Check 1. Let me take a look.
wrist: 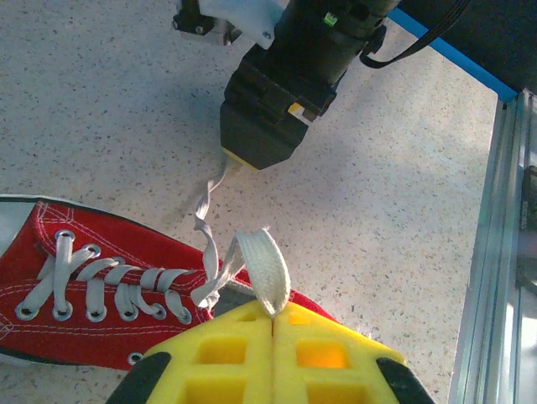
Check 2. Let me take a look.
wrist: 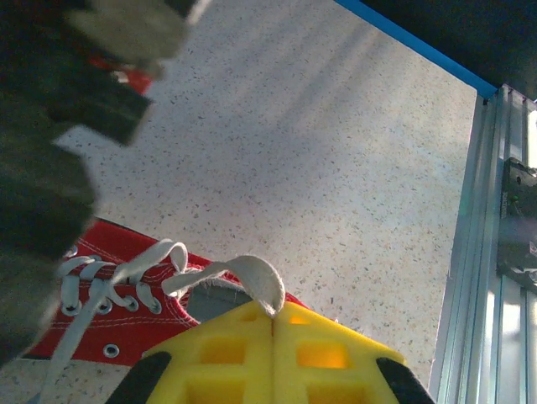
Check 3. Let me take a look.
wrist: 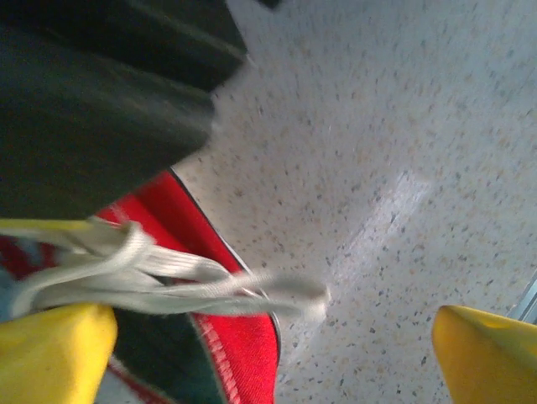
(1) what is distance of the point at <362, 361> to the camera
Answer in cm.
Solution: 18.5 cm
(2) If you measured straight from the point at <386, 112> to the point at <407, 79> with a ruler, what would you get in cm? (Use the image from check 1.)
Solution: 9.9 cm
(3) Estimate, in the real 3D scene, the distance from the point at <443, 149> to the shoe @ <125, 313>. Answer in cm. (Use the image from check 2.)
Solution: 41.8 cm
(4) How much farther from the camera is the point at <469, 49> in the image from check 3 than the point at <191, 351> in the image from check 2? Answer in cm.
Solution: 12.8 cm
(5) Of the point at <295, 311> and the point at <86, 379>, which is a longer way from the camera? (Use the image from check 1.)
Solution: the point at <86, 379>
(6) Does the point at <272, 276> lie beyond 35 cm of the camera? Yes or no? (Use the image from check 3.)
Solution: no
